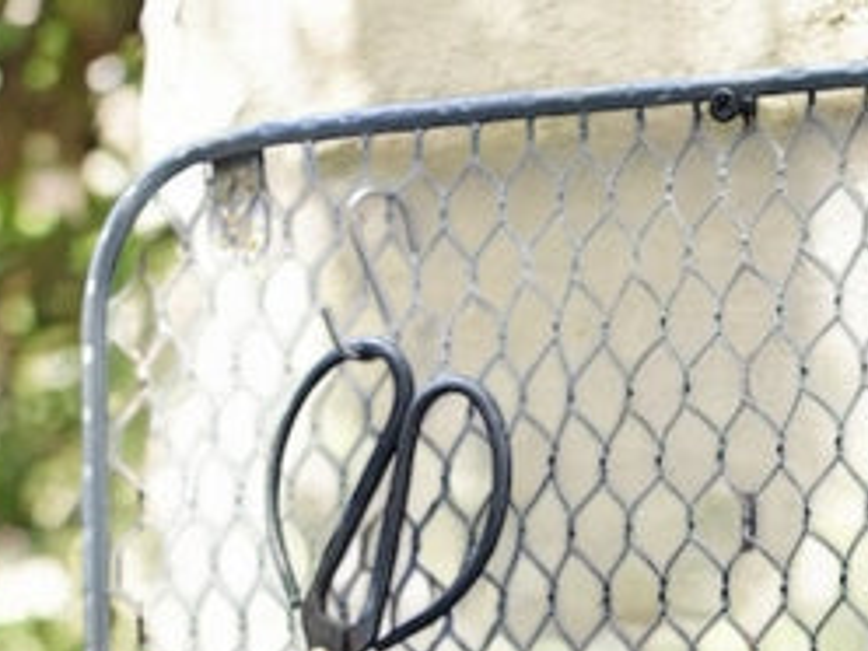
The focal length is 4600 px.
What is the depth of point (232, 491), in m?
1.59
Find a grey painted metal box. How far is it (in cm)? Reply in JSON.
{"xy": [663, 635], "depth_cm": 153.6}
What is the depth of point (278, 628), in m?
1.58
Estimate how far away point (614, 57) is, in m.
1.54
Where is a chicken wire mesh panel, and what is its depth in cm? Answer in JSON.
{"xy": [782, 498], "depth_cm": 151.9}
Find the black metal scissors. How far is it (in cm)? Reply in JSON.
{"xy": [386, 544], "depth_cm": 150.0}
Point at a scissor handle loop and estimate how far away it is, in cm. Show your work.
Pixel: (404, 498)
Endpoints: (390, 645), (477, 383)
Apparent size = sqrt((477 - 390)**2 + (645 - 383)**2) = 276 px
True size ~ 9.1 cm
Depth = focal length * true size / apparent size = 4600 * 9.1 / 276 = 151.7 cm
